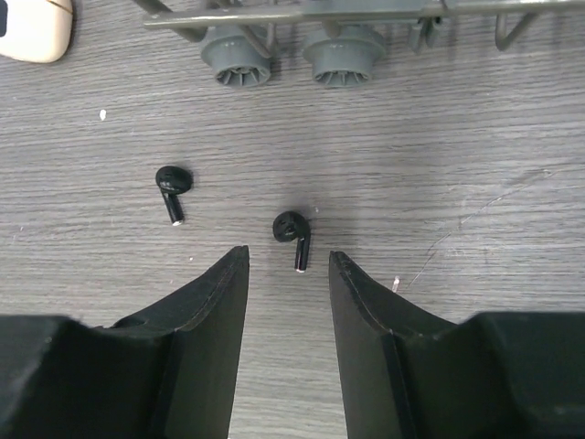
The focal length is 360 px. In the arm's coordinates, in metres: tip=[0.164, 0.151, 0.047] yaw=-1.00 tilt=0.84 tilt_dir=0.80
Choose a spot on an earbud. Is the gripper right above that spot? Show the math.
Earbud: at (291, 226)
Going straight down, the gripper lands at: (303, 250)
Error right in the image: about -0.006 m
Error up in the image: about 0.013 m
Image right, in the arm's axes = (cos(yaw), sin(yaw)) = (cos(-1.00), sin(-1.00)) = (0.540, -0.841)
Image up, in the arm's axes = (-sin(yaw), cos(yaw)) = (0.841, 0.540)
Move = error right * image right + error up * image up = -0.006 * (0.540, -0.841) + 0.013 * (0.841, 0.540) = (0.008, 0.012) m
Goal = tip + move = (0.164, 0.151) + (0.008, 0.012) = (0.172, 0.163) m
Length of the move = sqrt(0.008^2 + 0.012^2) = 0.014 m
Lined up (within 0.02 m)? 0.014 < 0.02, so yes
